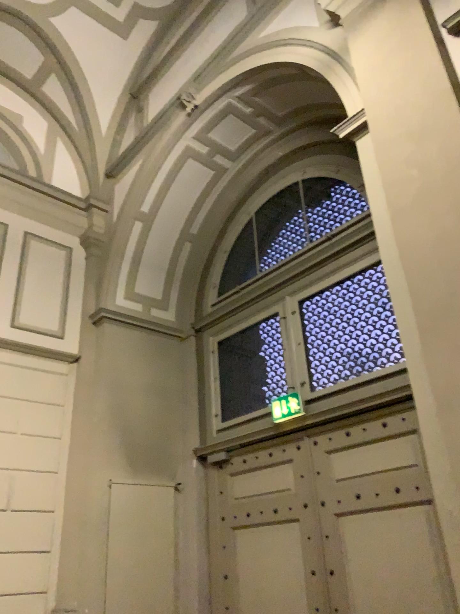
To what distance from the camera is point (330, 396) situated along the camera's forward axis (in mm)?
4531

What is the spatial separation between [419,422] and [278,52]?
137 inches

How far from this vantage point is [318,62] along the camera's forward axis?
416 centimetres

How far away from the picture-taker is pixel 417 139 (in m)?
2.97

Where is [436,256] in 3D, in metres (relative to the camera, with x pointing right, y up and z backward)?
(1.07, 0.23, -2.66)

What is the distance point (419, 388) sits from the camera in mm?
2660

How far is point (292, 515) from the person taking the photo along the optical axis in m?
4.52

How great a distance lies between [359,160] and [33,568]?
456cm

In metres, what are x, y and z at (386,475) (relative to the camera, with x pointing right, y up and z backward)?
(1.22, -1.35, -3.98)

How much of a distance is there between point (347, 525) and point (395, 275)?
2252mm

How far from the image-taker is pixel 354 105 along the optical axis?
3566 mm

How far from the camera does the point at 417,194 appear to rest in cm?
287

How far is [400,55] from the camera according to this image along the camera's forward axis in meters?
3.27

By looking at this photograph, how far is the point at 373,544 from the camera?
12.8ft

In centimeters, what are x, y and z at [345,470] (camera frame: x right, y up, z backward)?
(97, -141, -428)

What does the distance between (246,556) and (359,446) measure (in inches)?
63.7
